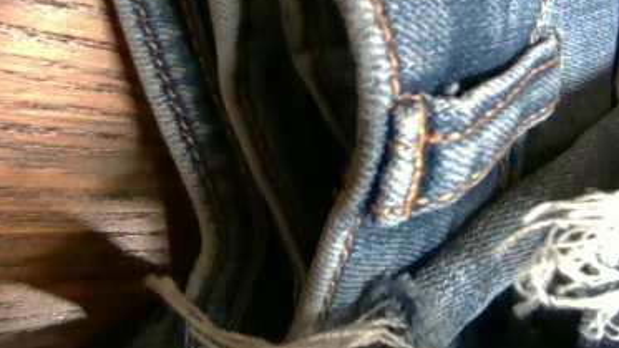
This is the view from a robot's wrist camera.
**Question:** Tell me if the spot at pixel (65, 289) is nearer to the camera than 5 centimetres.
**Answer:** No.

**Question:** how far away is the spot at pixel (118, 105) from the camera in this shot
**Answer:** The distance between the lens and the spot at pixel (118, 105) is 7.9 centimetres.

**Question:** How far from the spot at pixel (153, 15) is the spot at pixel (584, 52)?
**Answer:** The real-world distance between the spot at pixel (584, 52) and the spot at pixel (153, 15) is approximately 7.3 centimetres.

**Question:** Find the distance between the spot at pixel (34, 199) and the spot at pixel (586, 62).
**Answer:** The spot at pixel (34, 199) and the spot at pixel (586, 62) are 9.3 centimetres apart.

**Question:** how about the spot at pixel (239, 290), is it farther than 5 centimetres from the camera
**Answer:** Yes.

